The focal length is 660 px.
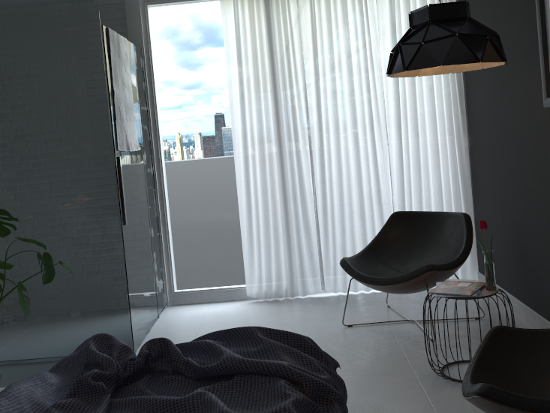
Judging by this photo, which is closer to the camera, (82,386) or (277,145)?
(82,386)

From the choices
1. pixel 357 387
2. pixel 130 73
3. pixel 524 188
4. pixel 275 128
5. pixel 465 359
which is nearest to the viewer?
pixel 357 387

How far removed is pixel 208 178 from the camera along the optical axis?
5.41 metres

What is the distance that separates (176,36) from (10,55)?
5.07 feet

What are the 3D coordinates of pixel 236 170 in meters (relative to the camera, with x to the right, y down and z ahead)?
(-0.31, -0.29, 5.26)

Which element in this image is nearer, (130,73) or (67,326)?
(67,326)

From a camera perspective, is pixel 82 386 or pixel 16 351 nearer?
pixel 82 386

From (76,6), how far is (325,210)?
7.90ft

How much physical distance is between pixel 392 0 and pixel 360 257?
79.5 inches

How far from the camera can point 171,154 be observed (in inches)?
212

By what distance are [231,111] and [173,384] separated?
10.8 ft

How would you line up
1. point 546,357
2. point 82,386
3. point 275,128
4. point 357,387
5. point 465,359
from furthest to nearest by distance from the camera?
point 275,128
point 465,359
point 357,387
point 546,357
point 82,386

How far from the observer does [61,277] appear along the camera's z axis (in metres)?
4.23

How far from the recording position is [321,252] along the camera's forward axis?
5334 millimetres

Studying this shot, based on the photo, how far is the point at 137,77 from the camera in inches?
197

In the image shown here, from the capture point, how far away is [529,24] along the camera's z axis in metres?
3.74

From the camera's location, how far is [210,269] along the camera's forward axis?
5493 millimetres

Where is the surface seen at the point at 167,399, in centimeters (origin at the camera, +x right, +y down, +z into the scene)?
(-32, 57, 198)

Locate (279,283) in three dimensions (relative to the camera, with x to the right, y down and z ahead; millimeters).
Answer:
(34, 611, 5344)

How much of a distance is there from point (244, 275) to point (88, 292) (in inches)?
61.8

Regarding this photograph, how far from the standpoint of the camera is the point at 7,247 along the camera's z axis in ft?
13.8

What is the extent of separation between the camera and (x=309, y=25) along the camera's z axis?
517 centimetres

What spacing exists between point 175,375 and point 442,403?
1.51 meters
